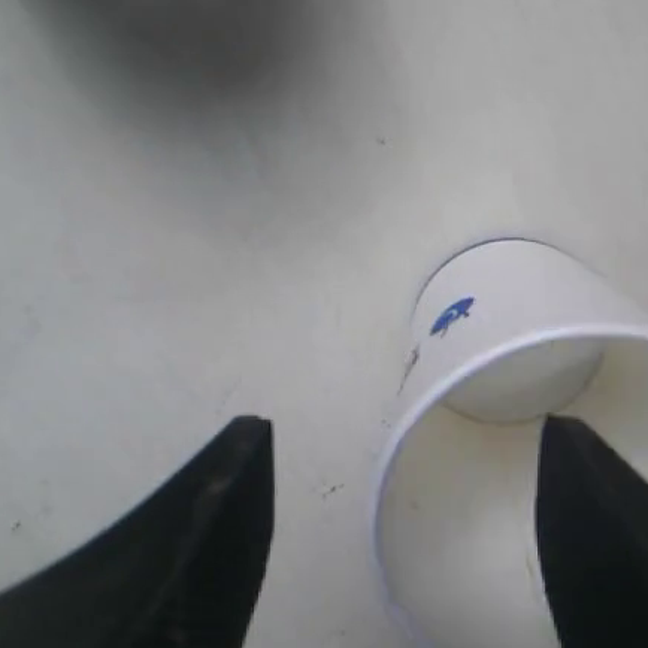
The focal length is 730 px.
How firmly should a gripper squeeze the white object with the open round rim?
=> Gently, to avoid crushing it
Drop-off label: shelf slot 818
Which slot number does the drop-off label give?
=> Slot 818
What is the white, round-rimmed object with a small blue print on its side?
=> It is a white cup that looks like a paper one.
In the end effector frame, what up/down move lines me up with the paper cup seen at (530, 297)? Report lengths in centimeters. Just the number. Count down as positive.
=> -2.1
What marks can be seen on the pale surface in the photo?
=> Small dark specks and scuffs
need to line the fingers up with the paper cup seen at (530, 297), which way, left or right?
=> right
